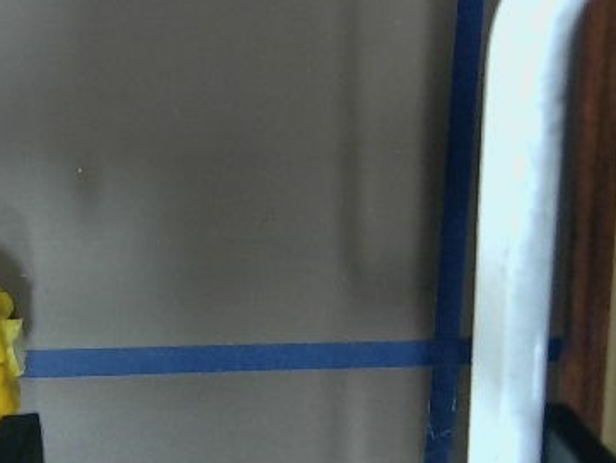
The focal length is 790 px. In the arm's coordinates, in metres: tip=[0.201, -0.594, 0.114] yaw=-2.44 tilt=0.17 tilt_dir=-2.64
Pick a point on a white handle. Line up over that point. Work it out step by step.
White handle: at (511, 243)
Where the gripper would land: (197, 267)
Gap right in the picture ≈ 0.034 m
Gap up in the picture ≈ 0.043 m
Picture right, in the arm's axes = (cos(yaw), sin(yaw)) = (cos(-2.44), sin(-2.44)) = (-0.764, -0.645)
Picture up, in the arm's axes = (-sin(yaw), cos(yaw)) = (0.645, -0.764)
Move = gap right × picture right + gap up × picture up = 0.034 × (-0.764, -0.645) + 0.043 × (0.645, -0.764) = (0.002, -0.055) m
Goal = tip + move = (0.201, -0.594) + (0.002, -0.055) = (0.203, -0.649) m
Distance to move = √(0.002² + (-0.055)²) = 0.055 m
Lined up already (within 0.02 m)? 0.055 ≥ 0.02, so no
